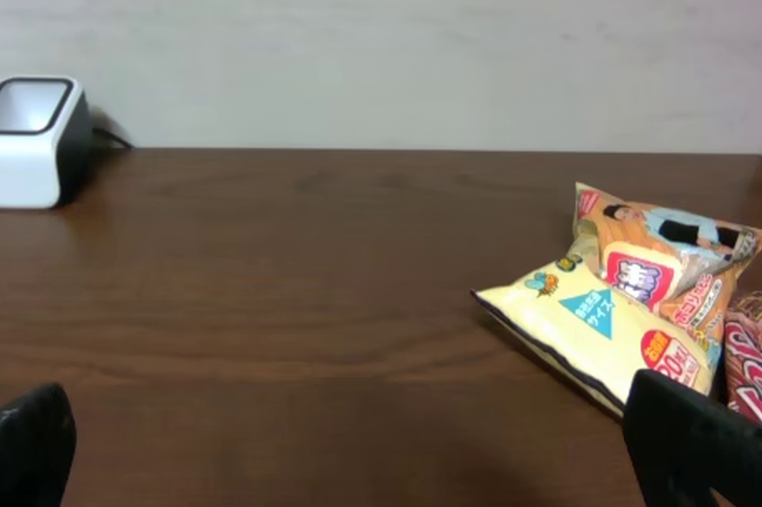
Query: find the forward offset of the yellow snack bag seen at column 616, row 311 from the fingertips along the gripper's axis
Give it in inches. A rough figure will do. Don't use digits.
Result: eight inches
Query: What is the lateral distance, with direction, from the gripper tips to the yellow snack bag seen at column 616, row 311? Give it in inches. A rough figure will do. Don't use digits.
Result: six inches right
Query: The red candy packet seen at column 761, row 369 closer than 7 inches to the fingertips?
Result: no
